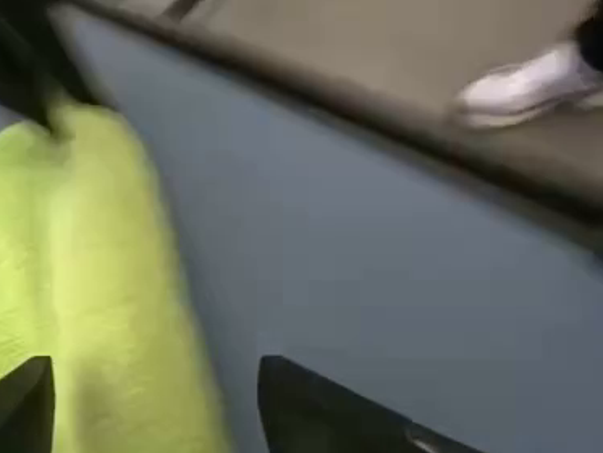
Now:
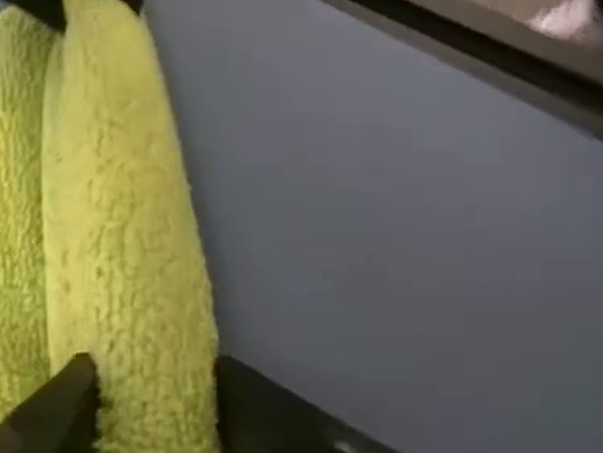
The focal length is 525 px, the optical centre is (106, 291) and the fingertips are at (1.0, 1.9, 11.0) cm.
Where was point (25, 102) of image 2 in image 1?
[29, 210]
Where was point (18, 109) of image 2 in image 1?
[23, 216]
